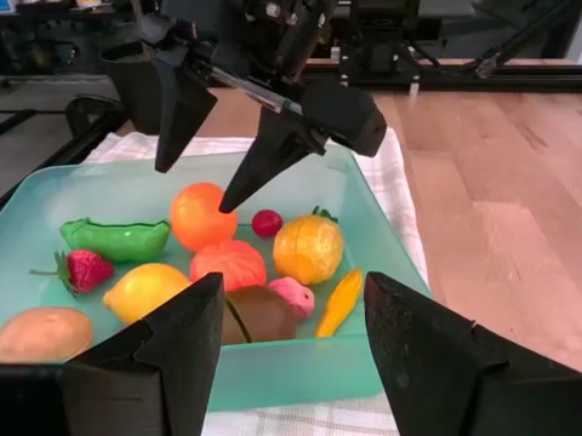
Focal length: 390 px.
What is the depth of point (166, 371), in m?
0.061
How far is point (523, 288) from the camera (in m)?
0.282
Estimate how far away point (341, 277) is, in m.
0.289
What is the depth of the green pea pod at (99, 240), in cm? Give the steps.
True span ≈ 7.9 cm
Edge pixels: (64, 239), (165, 242)
Span in pixels = √((165 - 64)² + (242 - 239)²) = 101 px
Depth = focal length · true span / span in pixels = 390 · 7.9 / 101 = 30.5 cm
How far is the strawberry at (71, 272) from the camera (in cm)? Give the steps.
True span ≈ 2.7 cm
Edge pixels: (65, 286), (82, 250)
Span in pixels = √((82 - 65)² + (286 - 250)²) = 40 px
Depth = focal length · true span / span in pixels = 390 · 2.7 / 40 = 26.3 cm
